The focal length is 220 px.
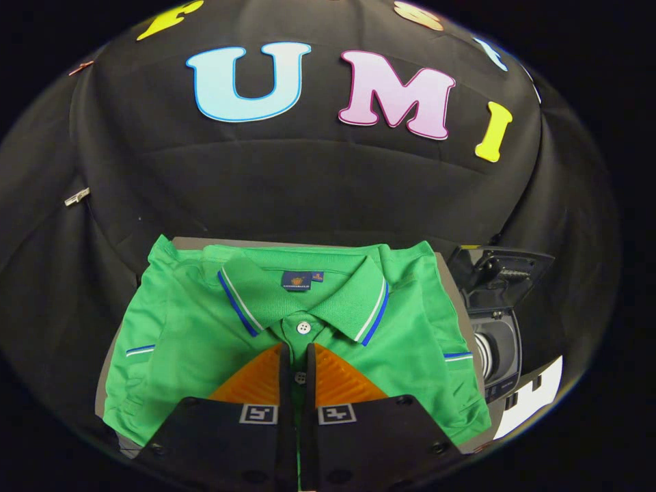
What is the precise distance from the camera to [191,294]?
17.3 cm

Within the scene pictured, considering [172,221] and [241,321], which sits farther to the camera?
[172,221]

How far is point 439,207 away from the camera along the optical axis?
0.763 meters

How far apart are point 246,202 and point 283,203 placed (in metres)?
0.120

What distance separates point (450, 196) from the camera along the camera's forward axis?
0.735 metres

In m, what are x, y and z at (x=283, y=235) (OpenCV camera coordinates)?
(-0.156, -0.044, 0.788)

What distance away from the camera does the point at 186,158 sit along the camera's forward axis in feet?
1.720

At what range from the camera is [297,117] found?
51.0 centimetres

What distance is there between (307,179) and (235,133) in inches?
10.57

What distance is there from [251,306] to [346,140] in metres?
0.590

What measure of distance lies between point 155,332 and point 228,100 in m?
0.613

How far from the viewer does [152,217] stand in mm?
642

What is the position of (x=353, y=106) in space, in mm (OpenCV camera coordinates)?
(85, -443, 503)

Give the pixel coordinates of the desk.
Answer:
[452,287]

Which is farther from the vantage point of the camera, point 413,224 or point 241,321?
point 413,224

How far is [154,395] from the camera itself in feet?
0.271

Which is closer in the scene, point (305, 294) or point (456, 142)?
point (305, 294)

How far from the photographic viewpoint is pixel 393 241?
0.855 meters

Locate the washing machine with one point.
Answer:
(498,328)

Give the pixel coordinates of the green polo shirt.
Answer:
[186,328]
